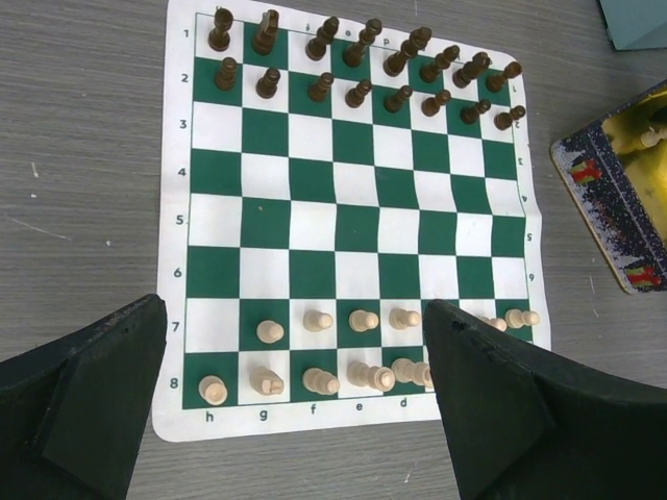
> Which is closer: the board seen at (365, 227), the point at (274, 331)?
point at (274, 331)
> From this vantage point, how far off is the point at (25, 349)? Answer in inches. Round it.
10
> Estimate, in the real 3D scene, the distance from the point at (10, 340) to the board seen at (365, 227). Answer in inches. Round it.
10
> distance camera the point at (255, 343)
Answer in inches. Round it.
12
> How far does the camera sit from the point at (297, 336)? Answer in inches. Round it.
13
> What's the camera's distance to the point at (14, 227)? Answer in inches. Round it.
11
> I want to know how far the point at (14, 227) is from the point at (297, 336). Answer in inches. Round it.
8
